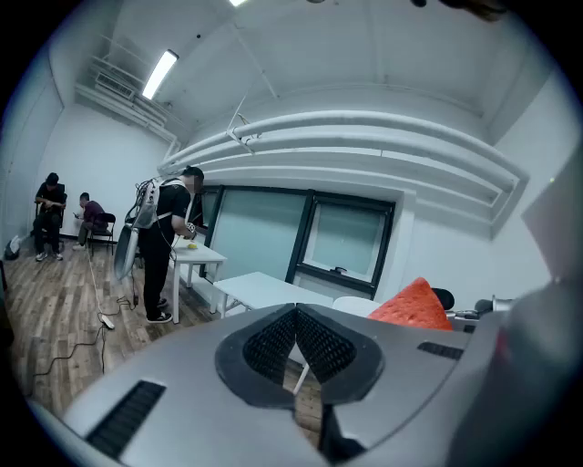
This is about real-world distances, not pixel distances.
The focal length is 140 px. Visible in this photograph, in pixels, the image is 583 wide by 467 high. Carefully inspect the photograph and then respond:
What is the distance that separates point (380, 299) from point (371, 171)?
1096mm

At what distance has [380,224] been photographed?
4.091 feet

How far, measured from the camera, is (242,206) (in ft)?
6.630

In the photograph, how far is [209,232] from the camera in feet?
7.110

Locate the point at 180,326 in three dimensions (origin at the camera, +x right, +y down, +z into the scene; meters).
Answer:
(-1.141, 0.938, 1.011)

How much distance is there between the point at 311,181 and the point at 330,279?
1.003 metres

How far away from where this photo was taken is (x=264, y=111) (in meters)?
1.793

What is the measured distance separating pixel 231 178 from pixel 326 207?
4.461ft

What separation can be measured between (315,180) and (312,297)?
1.059 meters

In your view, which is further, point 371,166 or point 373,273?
point 373,273

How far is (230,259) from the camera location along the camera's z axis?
1982 mm

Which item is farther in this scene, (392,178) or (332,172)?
(332,172)

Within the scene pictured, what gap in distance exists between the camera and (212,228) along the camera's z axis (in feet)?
7.213

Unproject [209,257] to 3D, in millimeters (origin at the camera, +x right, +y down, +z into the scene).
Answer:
(-888, 252, 1334)

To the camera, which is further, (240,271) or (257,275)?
(240,271)

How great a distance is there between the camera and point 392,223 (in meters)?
1.151

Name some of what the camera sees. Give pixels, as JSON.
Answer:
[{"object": "watermelon", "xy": [414, 304]}, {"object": "person", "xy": [168, 238]}]

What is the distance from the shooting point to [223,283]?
0.882m
